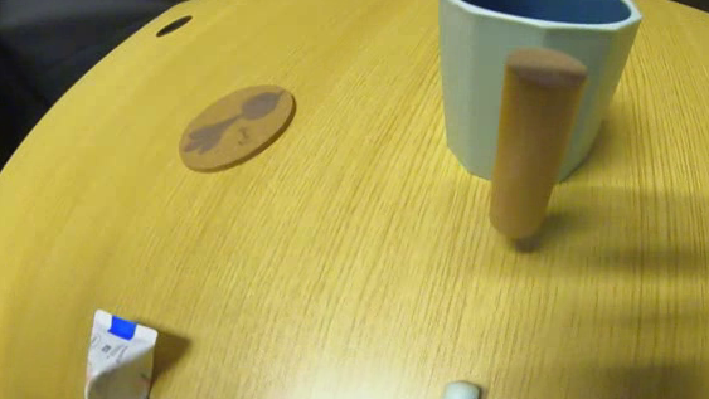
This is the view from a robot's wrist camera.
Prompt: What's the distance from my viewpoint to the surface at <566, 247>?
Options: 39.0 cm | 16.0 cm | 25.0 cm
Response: 16.0 cm

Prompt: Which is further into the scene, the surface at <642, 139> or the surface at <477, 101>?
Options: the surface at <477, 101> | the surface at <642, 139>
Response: the surface at <642, 139>

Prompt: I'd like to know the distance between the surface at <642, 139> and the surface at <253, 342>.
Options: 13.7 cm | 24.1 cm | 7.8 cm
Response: 24.1 cm

